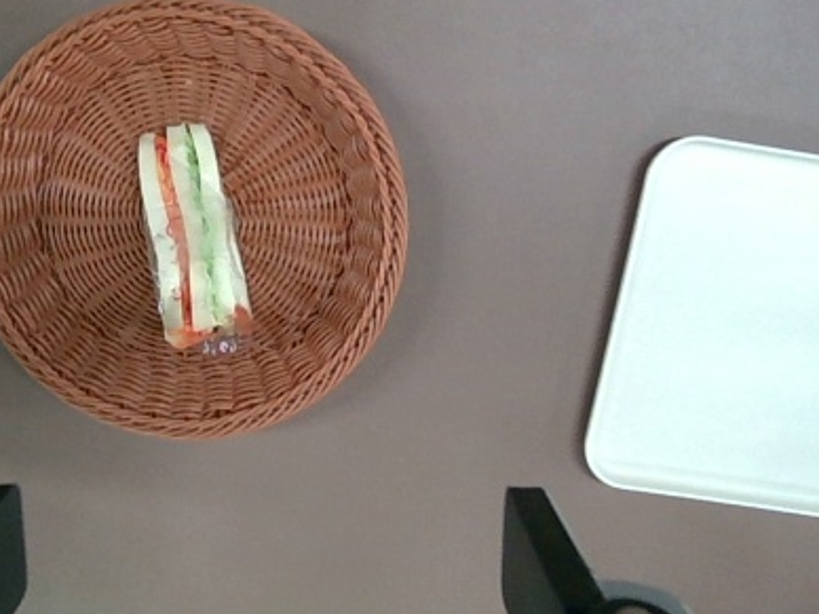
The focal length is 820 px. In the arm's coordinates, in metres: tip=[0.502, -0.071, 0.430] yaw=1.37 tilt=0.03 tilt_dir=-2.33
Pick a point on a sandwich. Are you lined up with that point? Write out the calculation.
Sandwich: pixel (195, 256)
Spot straight below the gripper: (324, 222)
Offset right in the image ≈ -0.076 m
Offset up in the image ≈ -0.008 m
Image right, in the arm's axes = (cos(yaw), sin(yaw)) = (cos(1.37), sin(1.37)) = (0.199, 0.980)
Image up, in the arm's axes = (-sin(yaw), cos(yaw)) = (-0.980, 0.199)
Move = offset right × image right + offset up × image up = -0.076 × (0.199, 0.980) + (-0.008) × (-0.980, 0.199) = (-0.007, -0.076) m
New position = tip + move = (0.502, -0.071) + (-0.007, -0.076) = (0.495, -0.147) m
Length of the move = √((-0.007)² + (-0.076)²) = 0.076 m
Lined up (within 0.02 m)? 0.076 ≥ 0.02, so no
